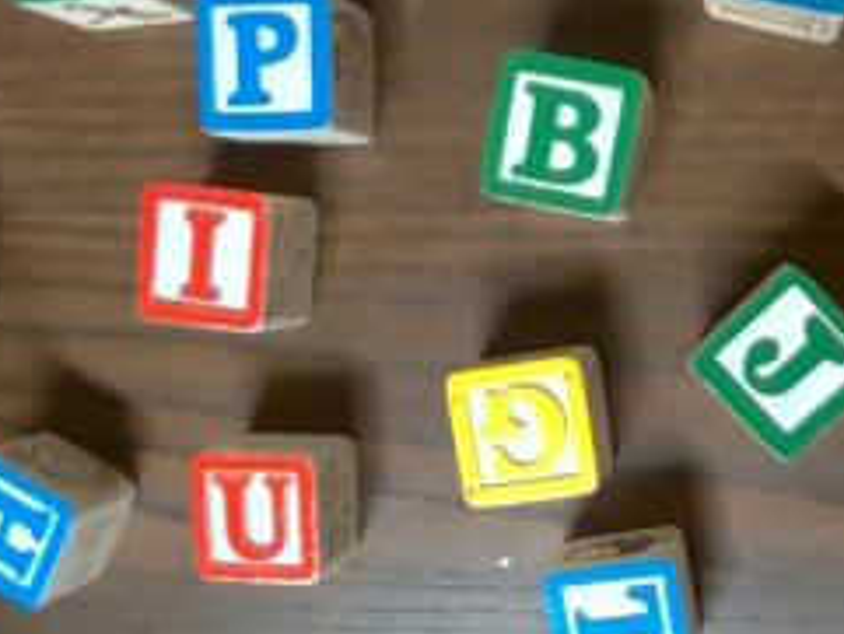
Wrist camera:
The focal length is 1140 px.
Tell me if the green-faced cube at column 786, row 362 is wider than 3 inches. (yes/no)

no

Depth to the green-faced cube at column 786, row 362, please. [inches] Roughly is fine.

9

